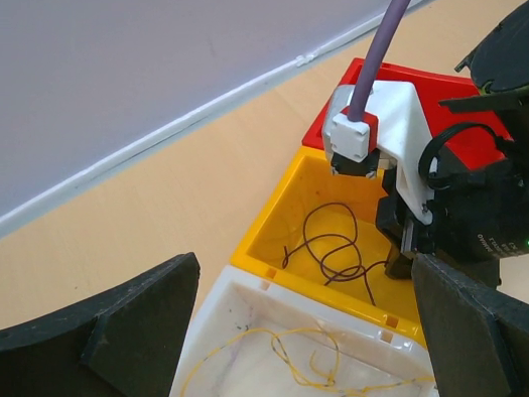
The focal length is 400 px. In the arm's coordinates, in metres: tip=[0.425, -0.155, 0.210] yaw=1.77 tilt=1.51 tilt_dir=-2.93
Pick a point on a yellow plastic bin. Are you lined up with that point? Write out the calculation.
Yellow plastic bin: at (309, 186)
Spot straight below the gripper: (349, 380)
Gap right in the image ≈ -0.025 m
Gap up in the image ≈ 0.155 m
Image right, in the arm's axes = (cos(yaw), sin(yaw)) = (cos(1.77), sin(1.77)) = (-0.198, 0.980)
Image up, in the arm's axes = (-sin(yaw), cos(yaw)) = (-0.980, -0.198)
Move = gap right · image right + gap up · image up = -0.025 · (-0.198, 0.980) + 0.155 · (-0.980, -0.198) = (-0.147, -0.055) m
Target = tip + move = (0.425, -0.155) + (-0.147, -0.055) = (0.278, -0.210) m
Distance to move = √((-0.147)² + (-0.055)²) = 0.157 m
Lined up (within 0.02 m)? 0.157 ≥ 0.02, so no
